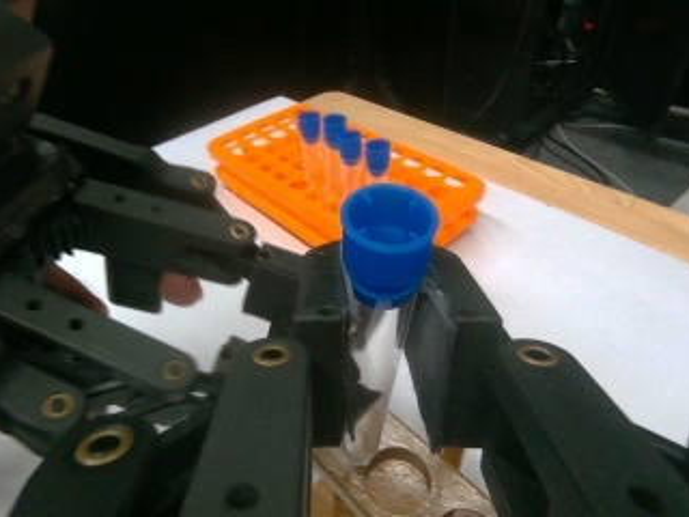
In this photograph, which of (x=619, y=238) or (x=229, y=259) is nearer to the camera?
(x=229, y=259)

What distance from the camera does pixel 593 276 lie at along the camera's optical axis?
0.35 meters

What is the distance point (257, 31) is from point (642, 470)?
1414mm

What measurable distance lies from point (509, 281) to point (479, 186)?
0.251ft

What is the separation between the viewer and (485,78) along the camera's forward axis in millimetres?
1527

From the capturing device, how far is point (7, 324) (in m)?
0.10

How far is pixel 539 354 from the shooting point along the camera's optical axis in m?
0.07

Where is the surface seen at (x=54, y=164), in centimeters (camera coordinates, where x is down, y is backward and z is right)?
(-2.6, -12.5, -7.9)

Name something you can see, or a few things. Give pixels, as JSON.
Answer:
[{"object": "blue cap", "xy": [388, 244]}]

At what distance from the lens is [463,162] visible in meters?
0.53

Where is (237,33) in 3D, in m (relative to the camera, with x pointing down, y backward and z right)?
(-0.590, -1.213, -0.280)

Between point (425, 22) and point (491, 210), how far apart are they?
1315mm

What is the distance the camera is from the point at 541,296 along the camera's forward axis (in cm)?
34.2

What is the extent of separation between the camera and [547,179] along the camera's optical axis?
49.3 centimetres

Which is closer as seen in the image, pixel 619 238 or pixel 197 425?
pixel 197 425

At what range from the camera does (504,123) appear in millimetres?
1624

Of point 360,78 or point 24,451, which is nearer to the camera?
point 24,451

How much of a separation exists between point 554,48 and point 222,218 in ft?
6.38
